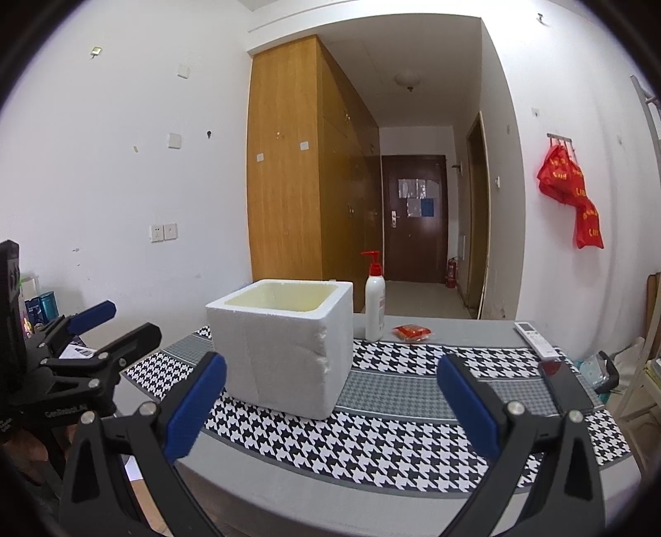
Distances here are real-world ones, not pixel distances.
Measured point to point, pixel x=412, y=248 and pixel x=215, y=218 are 3.12 m apart.
In this image, the depth of pixel x=319, y=154 is roughly 1.52 m.
Between pixel x=215, y=218 and pixel x=412, y=248, the one lying at greater depth is pixel x=412, y=248.
In this image, the depth of pixel x=350, y=263 is roughly 2.33 m.
The distance between the camera and pixel x=413, y=371 comes out to 0.43 m.
